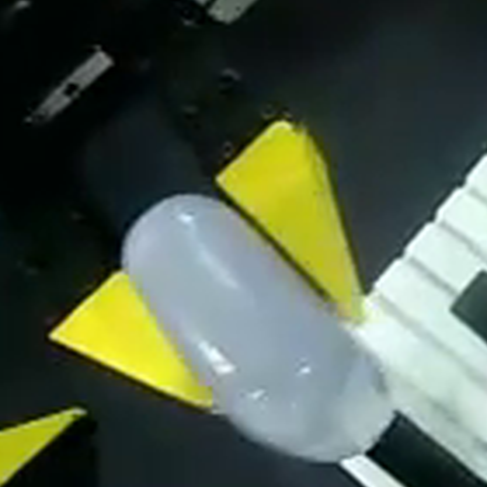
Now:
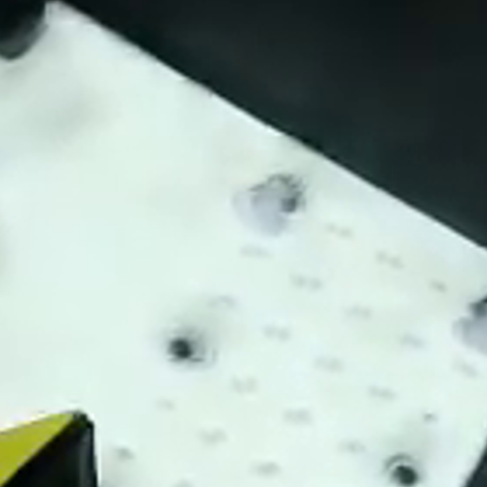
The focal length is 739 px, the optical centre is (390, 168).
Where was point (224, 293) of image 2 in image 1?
out of view
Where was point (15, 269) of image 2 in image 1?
out of view
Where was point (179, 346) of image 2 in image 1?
out of view
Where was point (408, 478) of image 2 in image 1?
out of view
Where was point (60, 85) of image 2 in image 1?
out of view
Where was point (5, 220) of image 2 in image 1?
out of view
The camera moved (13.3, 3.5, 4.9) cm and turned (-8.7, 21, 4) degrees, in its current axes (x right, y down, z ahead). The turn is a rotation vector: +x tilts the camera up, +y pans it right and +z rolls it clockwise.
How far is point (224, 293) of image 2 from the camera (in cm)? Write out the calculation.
In image 1: out of view, so can't triangulate
Depth by eye ≈ 23.4 cm
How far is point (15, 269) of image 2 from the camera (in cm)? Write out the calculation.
In image 1: out of view, so can't triangulate
Depth by eye ≈ 22.6 cm
